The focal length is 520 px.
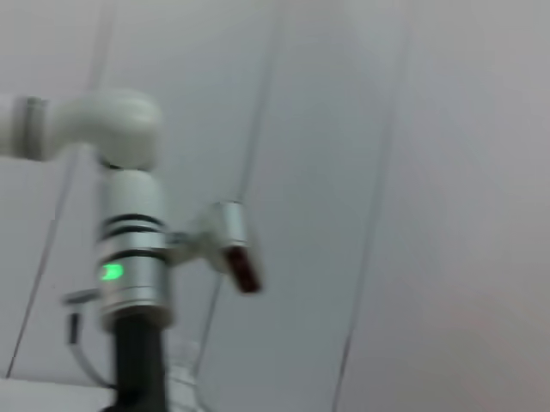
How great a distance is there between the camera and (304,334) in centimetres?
83.9

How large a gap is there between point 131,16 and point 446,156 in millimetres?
634

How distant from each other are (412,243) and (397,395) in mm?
199

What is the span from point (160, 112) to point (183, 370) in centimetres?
60.6

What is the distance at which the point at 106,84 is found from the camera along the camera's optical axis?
0.95 m

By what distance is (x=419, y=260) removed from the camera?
0.70m

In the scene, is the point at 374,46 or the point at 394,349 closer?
the point at 394,349

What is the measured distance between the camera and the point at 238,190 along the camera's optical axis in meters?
1.11

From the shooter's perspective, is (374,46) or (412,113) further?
(374,46)

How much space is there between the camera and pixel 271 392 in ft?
2.85

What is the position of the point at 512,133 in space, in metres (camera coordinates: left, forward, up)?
(-0.279, 0.633, 0.089)

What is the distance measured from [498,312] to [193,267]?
0.63 meters

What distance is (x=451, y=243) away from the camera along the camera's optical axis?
2.179ft

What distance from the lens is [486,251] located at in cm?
62.6

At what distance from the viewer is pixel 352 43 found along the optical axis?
911 millimetres

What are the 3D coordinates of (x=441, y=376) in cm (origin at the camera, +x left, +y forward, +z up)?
(-19.3, 63.3, -20.5)

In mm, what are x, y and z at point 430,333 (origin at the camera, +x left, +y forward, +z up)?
(-188, 658, -159)

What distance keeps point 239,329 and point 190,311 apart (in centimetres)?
13.2

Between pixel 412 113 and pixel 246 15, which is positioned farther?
pixel 246 15

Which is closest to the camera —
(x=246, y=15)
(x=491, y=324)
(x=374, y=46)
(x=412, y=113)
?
(x=491, y=324)

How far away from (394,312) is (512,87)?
32.5 centimetres

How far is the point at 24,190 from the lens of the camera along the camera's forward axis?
87.6 centimetres

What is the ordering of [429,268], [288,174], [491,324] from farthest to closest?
[288,174]
[429,268]
[491,324]
